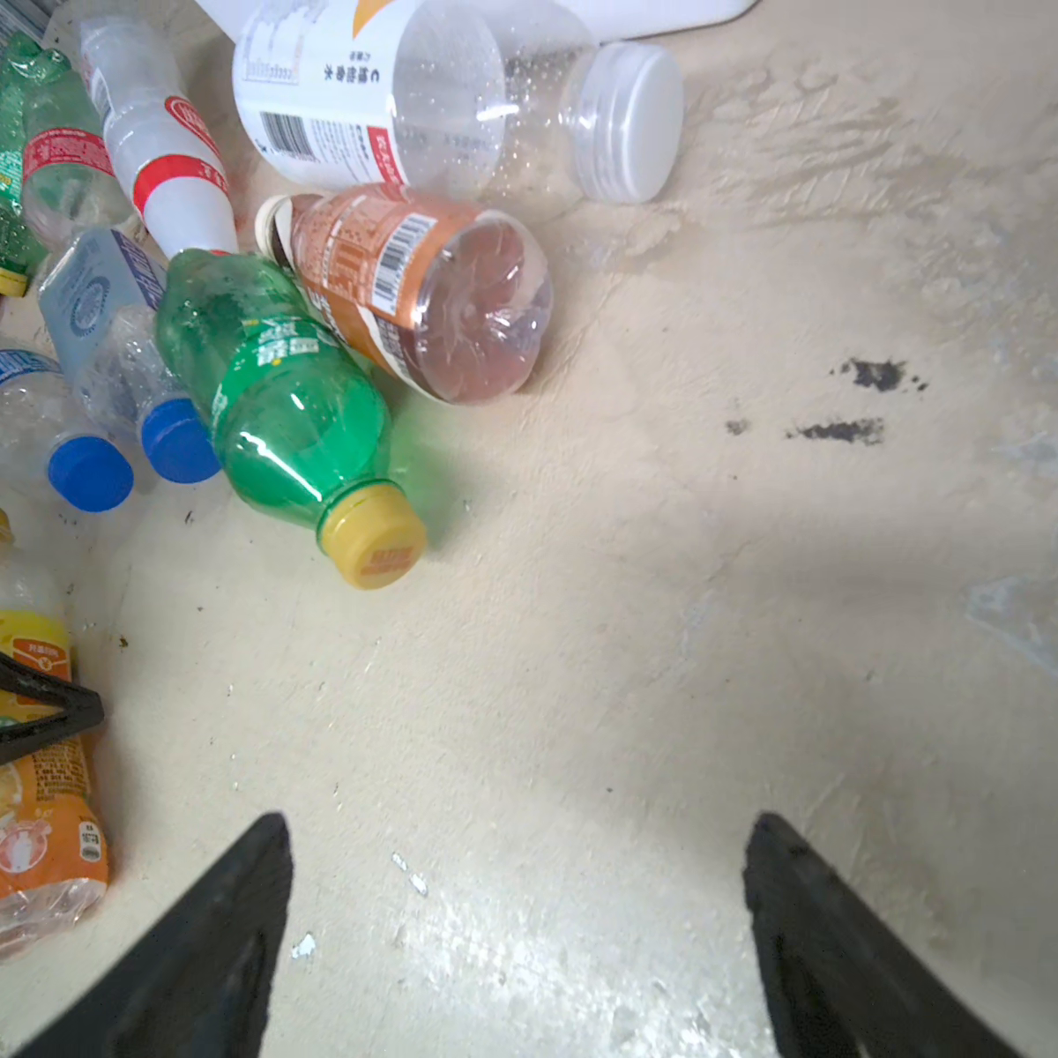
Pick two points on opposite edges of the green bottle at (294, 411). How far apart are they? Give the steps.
True size ≈ 5.5 cm
Opposite edges: (222, 466), (355, 365)
Size in the image = √((355 − 222)² + (466 − 365)²) = 167 px
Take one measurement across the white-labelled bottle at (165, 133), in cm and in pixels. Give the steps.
True size ≈ 5.1 cm
Opposite edges: (110, 158), (201, 118)
Size in the image = √((201 − 110)² + (158 − 118)²) = 99 px
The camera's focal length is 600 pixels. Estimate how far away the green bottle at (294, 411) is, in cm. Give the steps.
Distance = focal length × true size / size in the image = 600 × 5.5 / 167 = 19.8 cm
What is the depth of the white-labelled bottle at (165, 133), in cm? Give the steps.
Distance = focal length × true size / size in the image = 600 × 5.1 / 99 = 30.9 cm
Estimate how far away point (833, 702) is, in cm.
15.4
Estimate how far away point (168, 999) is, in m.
0.064
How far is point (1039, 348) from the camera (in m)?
0.153
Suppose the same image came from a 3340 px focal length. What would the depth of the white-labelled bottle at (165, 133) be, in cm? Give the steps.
Distance = focal length × true size / size in the image = 3340 × 5.1 / 99 = 172.1 cm
